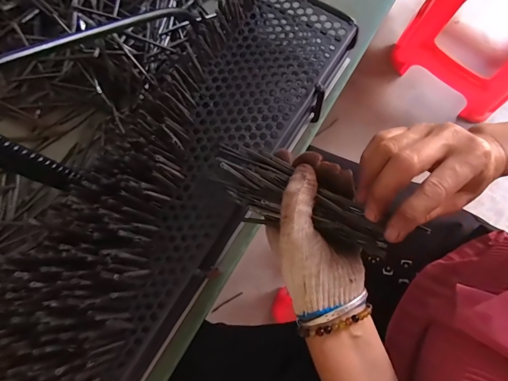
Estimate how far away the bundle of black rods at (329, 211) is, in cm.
28.3
